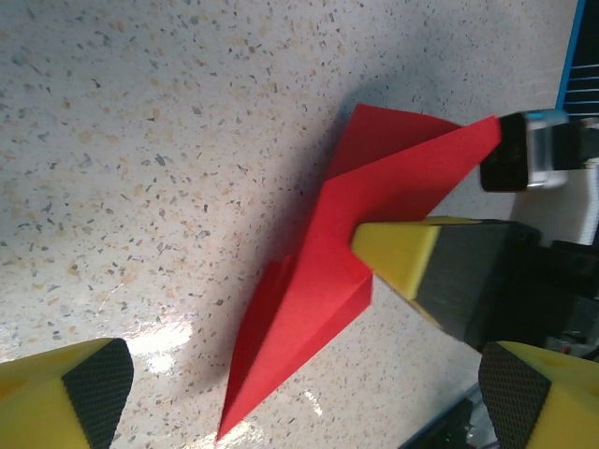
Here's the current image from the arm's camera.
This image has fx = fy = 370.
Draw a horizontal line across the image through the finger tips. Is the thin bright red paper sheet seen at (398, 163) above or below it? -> above
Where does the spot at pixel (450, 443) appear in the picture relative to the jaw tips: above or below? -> below
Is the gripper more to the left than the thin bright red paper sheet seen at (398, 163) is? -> yes
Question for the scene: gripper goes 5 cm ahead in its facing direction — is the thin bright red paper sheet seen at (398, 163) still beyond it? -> yes
